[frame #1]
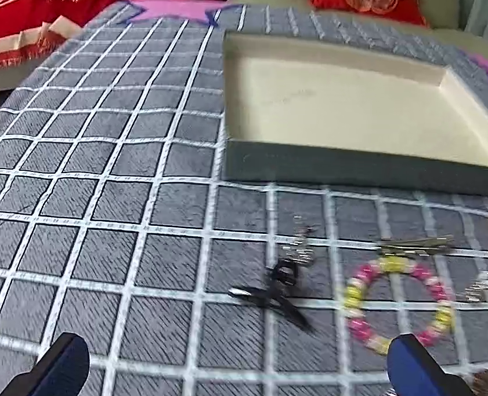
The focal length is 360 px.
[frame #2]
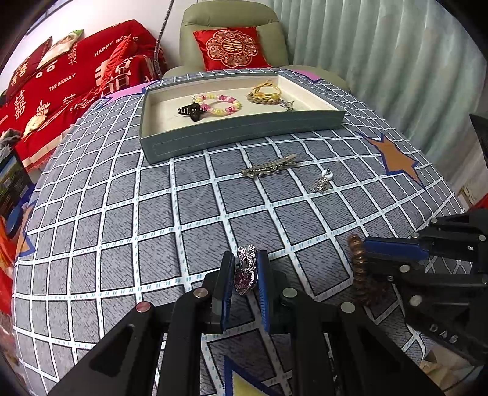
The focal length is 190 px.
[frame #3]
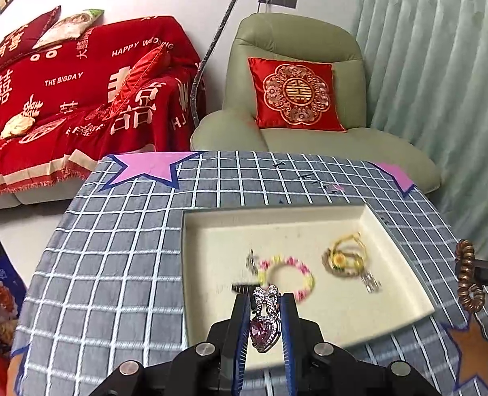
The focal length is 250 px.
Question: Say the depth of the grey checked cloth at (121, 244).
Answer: 31 centimeters

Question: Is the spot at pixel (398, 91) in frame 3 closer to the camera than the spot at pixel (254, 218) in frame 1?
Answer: No

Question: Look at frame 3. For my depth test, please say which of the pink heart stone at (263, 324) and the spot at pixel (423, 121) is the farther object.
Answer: The spot at pixel (423, 121)

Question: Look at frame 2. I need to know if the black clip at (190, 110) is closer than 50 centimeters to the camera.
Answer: Yes

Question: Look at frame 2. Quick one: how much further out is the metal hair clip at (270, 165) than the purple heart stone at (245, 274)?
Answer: 7 centimeters

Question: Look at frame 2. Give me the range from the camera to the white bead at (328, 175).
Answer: 18 centimeters

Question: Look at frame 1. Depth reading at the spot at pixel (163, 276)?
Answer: 19 centimeters

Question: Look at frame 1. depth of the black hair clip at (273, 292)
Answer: 18 centimeters

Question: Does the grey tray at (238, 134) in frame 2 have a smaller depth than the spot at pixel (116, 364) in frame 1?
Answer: No

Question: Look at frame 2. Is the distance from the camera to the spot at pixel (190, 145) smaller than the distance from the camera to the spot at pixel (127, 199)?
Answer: No

